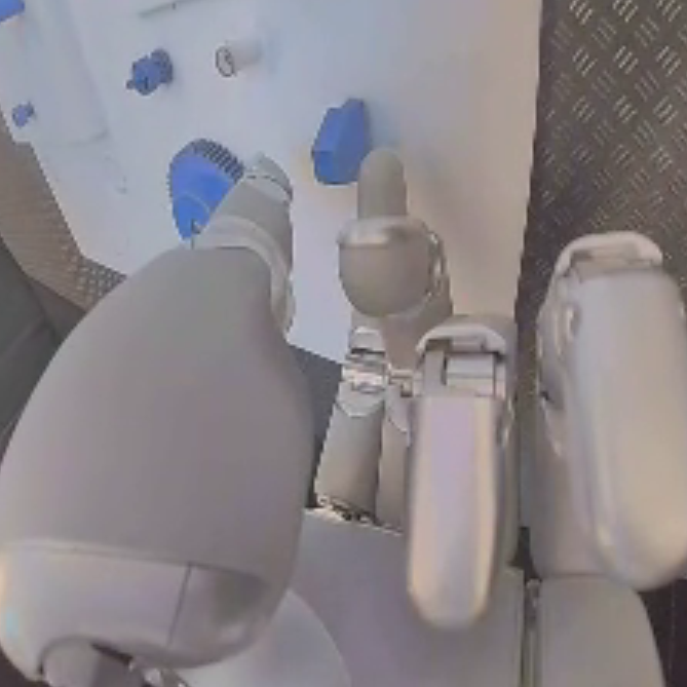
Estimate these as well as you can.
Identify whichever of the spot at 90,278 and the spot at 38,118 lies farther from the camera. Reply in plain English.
Ranking the spot at 90,278 and the spot at 38,118 by depth, the farther comes out as the spot at 90,278.
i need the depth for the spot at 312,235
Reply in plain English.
Relative to the camera, the spot at 312,235 sits at a depth of 18.3 cm.
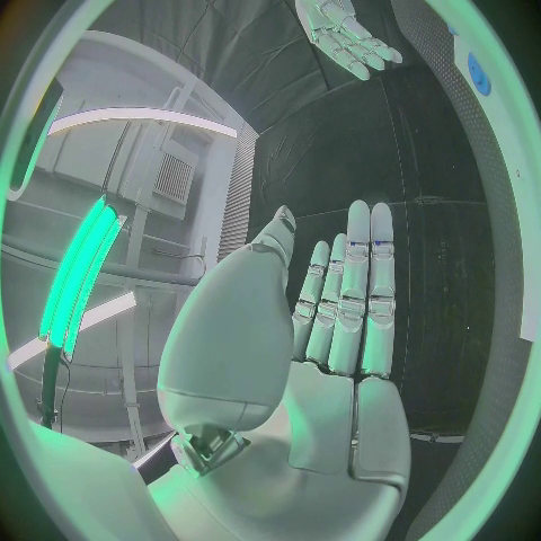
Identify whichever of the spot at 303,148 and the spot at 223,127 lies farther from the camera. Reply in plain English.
Ranking the spot at 303,148 and the spot at 223,127 by depth, the farther comes out as the spot at 223,127.
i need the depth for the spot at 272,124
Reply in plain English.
Relative to the camera, the spot at 272,124 sits at a depth of 108.6 cm.
